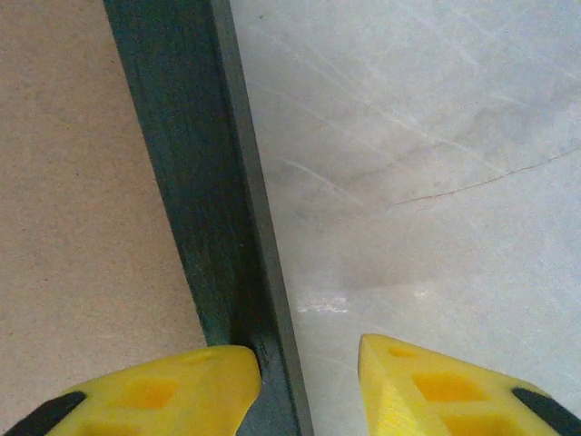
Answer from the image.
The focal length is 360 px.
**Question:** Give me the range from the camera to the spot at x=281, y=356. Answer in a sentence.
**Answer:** Looking through the camera, the spot at x=281, y=356 is about 9.2 centimeters away.

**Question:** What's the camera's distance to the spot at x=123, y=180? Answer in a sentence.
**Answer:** The spot at x=123, y=180 is at a depth of 9.1 centimeters.

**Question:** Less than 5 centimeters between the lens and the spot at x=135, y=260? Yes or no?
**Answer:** no

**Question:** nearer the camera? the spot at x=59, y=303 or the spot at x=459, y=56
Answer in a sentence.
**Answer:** The spot at x=59, y=303 and the spot at x=459, y=56 differ in depth, and the closer of them is the spot at x=459, y=56.

